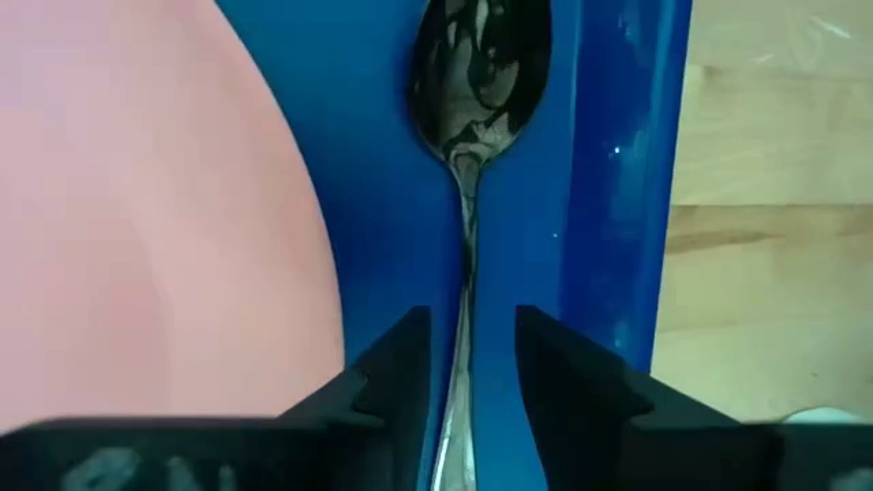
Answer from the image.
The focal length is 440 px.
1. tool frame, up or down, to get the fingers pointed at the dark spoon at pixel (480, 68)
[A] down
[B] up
B
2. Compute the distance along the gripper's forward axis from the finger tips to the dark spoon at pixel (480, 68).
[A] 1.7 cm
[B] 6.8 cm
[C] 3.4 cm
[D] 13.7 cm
A
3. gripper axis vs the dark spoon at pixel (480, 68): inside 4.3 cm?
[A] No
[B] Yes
A
